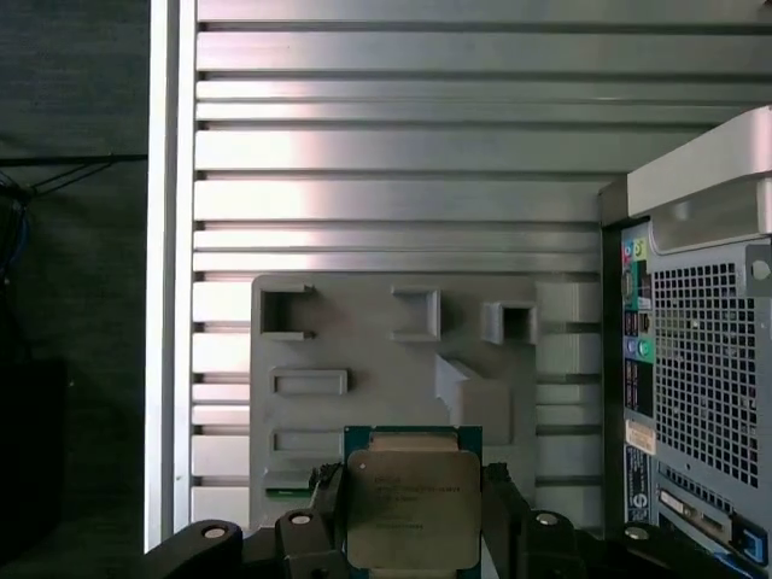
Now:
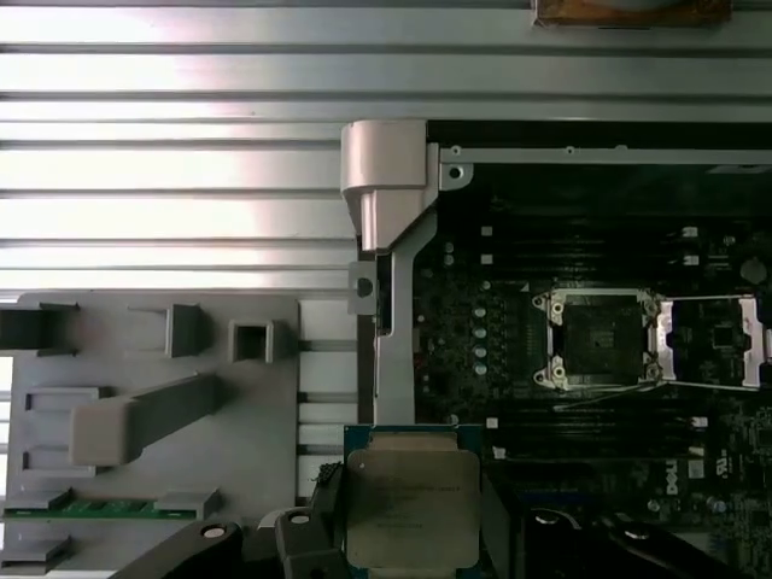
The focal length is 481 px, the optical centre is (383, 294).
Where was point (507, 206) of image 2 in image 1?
hidden
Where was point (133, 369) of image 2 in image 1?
[372, 352]
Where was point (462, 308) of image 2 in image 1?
hidden
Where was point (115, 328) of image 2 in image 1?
[353, 311]
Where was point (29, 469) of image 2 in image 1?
[278, 451]
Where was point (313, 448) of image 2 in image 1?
[549, 428]
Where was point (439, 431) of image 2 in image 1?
on the gripper
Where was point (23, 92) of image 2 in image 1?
[247, 71]
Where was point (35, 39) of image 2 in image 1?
[258, 17]
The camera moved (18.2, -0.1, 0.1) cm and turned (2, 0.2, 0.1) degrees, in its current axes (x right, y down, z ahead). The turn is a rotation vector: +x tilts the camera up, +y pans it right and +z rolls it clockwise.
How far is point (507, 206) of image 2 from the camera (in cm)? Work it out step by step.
In image 1: hidden, so can't triangulate
Estimated depth ≈ 33.3 cm
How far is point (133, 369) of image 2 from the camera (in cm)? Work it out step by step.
In image 1: (372, 352)
Lens distortion: small
With the camera's turn undone = (372, 352) rotated by (-2, -0.2, -0.1) degrees = (370, 369)
Shift in x = 370 − 133 = 237 px
Pixels from centre = 370 − 383 = -13 px
Depth = (focal length × move right − pixels from centre × move ahead) / shift = (481 × 18.2 − (-13) × 0.1) / 237 = (8754.2 − (-1.3)) / 237 = 8755.5 / 237 = 36.9 cm
